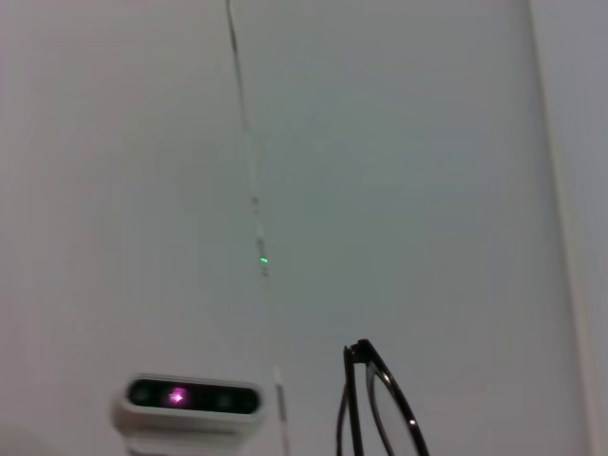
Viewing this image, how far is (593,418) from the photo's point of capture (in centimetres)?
65.7

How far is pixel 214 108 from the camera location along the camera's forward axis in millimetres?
641

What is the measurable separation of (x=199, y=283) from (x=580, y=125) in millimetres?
423

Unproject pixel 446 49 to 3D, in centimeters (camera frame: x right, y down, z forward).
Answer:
(15.9, -21.1, 68.0)

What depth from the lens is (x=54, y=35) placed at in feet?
2.075

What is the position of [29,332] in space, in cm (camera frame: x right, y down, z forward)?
(-28.5, 10.5, 59.1)

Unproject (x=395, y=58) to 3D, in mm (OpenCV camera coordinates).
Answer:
(99, -199, 672)

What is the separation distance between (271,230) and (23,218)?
256mm

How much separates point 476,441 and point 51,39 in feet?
2.093

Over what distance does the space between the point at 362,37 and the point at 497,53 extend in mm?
157

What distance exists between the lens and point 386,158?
0.659 m

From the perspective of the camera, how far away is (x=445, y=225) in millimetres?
658

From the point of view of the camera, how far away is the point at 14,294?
23.31 inches

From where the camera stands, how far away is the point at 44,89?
627 millimetres

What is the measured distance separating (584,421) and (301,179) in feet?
1.380

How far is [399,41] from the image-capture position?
67.4 centimetres

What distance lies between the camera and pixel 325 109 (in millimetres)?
655

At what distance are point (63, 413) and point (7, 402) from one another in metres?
0.055
